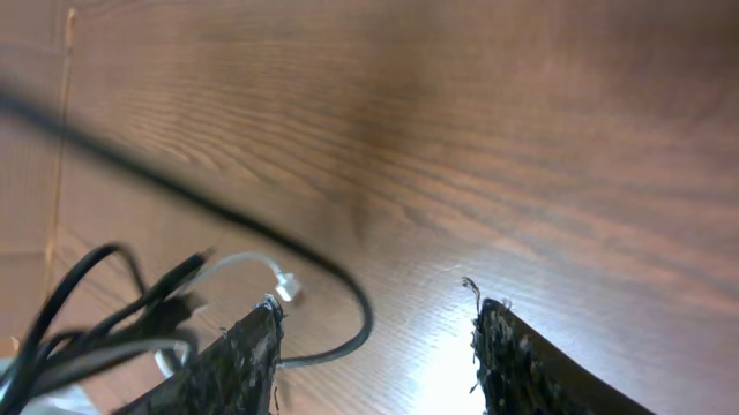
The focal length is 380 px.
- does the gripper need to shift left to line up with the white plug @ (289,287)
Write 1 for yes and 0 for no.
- 1
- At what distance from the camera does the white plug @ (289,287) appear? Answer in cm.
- 35.4 cm
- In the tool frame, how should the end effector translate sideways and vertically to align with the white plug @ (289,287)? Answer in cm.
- left: 7.4 cm and down: 14.6 cm
